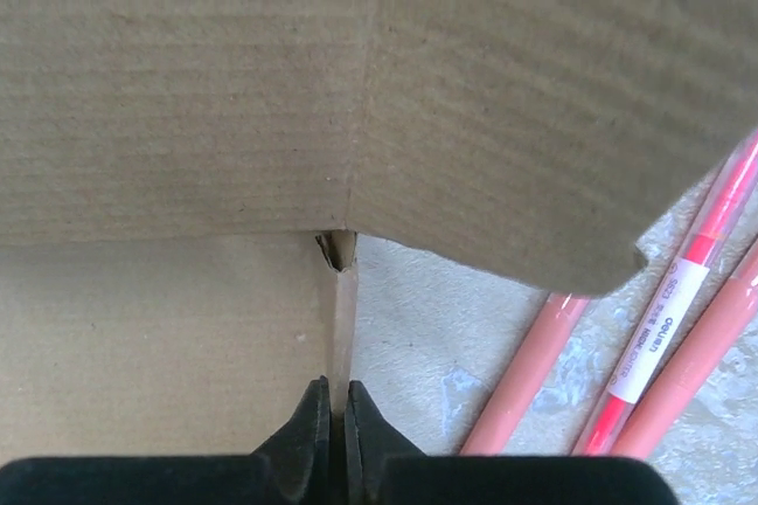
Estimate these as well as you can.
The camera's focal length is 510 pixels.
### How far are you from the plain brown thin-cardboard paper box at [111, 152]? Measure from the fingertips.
9.4 centimeters

